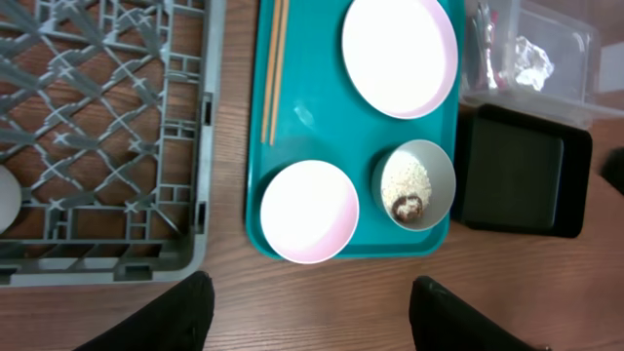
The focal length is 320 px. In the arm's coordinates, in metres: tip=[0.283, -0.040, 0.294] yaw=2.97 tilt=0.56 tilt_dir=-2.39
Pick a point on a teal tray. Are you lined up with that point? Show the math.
Teal tray: pixel (334, 131)
Spot straight below the gripper: (223, 198)
Error right in the image ≈ 0.142 m
Error up in the image ≈ 0.088 m
Image right, in the arm's axes = (cos(yaw), sin(yaw)) = (cos(2.97), sin(2.97)) = (-0.985, 0.171)
Image up, in the arm's axes = (-sin(yaw), cos(yaw)) = (-0.171, -0.985)
Move = error right · image right + error up · image up = 0.142 · (-0.985, 0.171) + 0.088 · (-0.171, -0.985) = (-0.155, -0.062) m
Goal = tip + move = (0.283, -0.040) + (-0.155, -0.062) = (0.128, -0.102) m
Length of the move = √((-0.155)² + (-0.062)²) = 0.167 m
Lined up (within 0.02 m)? 0.167 ≥ 0.02, so no
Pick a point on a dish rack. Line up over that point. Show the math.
Dish rack: pixel (109, 227)
Spot straight below the gripper: (223, 198)
Error right in the image ≈ -0.117 m
Error up in the image ≈ -0.026 m
Image right, in the arm's axes = (cos(yaw), sin(yaw)) = (cos(2.97), sin(2.97)) = (-0.985, 0.171)
Image up, in the arm's axes = (-sin(yaw), cos(yaw)) = (-0.171, -0.985)
Move = error right · image right + error up · image up = -0.117 · (-0.985, 0.171) + (-0.026) · (-0.171, -0.985) = (0.120, 0.006) m
Goal = tip + move = (0.283, -0.040) + (0.120, 0.006) = (0.403, -0.034) m
Length of the move = √(0.120² + 0.006²) = 0.120 m
Lined up already (within 0.02 m)? 0.120 ≥ 0.02, so no
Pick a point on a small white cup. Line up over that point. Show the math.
Small white cup: pixel (425, 150)
Spot straight below the gripper: (223, 198)
Error right in the image ≈ 0.266 m
Error up in the image ≈ 0.063 m
Image right, in the arm's axes = (cos(yaw), sin(yaw)) = (cos(2.97), sin(2.97)) = (-0.985, 0.171)
Image up, in the arm's axes = (-sin(yaw), cos(yaw)) = (-0.171, -0.985)
Move = error right · image right + error up · image up = 0.266 · (-0.985, 0.171) + 0.063 · (-0.171, -0.985) = (-0.273, -0.017) m
Goal = tip + move = (0.283, -0.040) + (-0.273, -0.017) = (0.010, -0.057) m
Length of the move = √((-0.273)² + (-0.017)²) = 0.274 m
Lined up already (within 0.02 m)? 0.274 ≥ 0.02, so no
